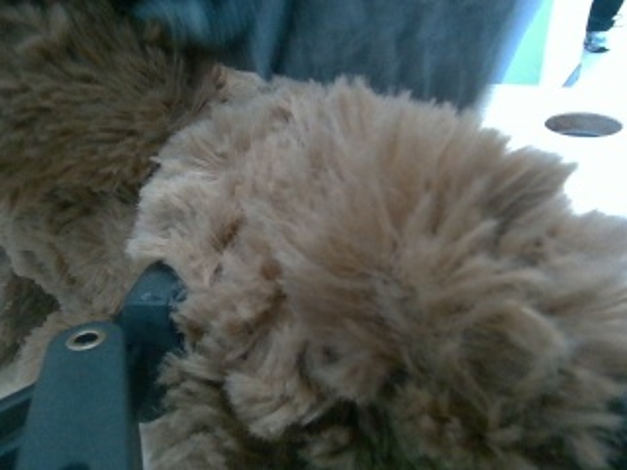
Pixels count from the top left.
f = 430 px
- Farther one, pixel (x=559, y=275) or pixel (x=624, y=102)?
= pixel (x=624, y=102)
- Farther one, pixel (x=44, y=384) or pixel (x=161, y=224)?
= pixel (x=161, y=224)
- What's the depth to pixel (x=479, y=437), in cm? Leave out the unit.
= 6.3
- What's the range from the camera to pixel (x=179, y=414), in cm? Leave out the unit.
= 7.8
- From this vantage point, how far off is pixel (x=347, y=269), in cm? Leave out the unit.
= 7.1
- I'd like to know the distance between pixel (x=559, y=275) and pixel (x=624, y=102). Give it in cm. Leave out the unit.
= 38.7
